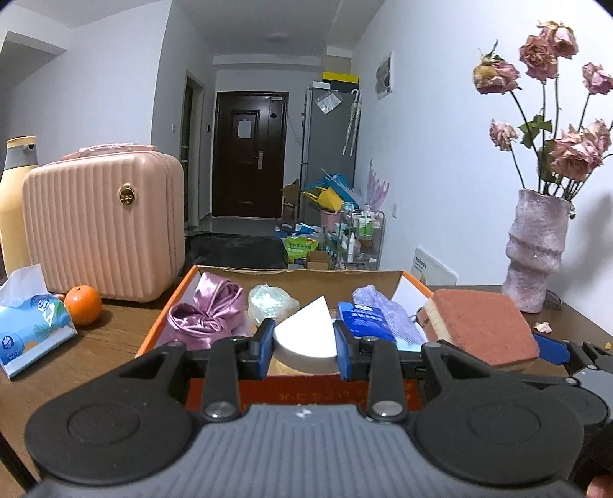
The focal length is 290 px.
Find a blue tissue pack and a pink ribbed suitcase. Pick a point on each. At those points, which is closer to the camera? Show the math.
Blue tissue pack: pixel (364, 320), depth ≈ 28.7 cm
Pink ribbed suitcase: pixel (105, 218), depth ≈ 34.4 cm
Comparison: 28.7 < 34.4
Closer: blue tissue pack
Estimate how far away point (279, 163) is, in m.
4.480
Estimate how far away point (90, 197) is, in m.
0.330
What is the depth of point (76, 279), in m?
0.365
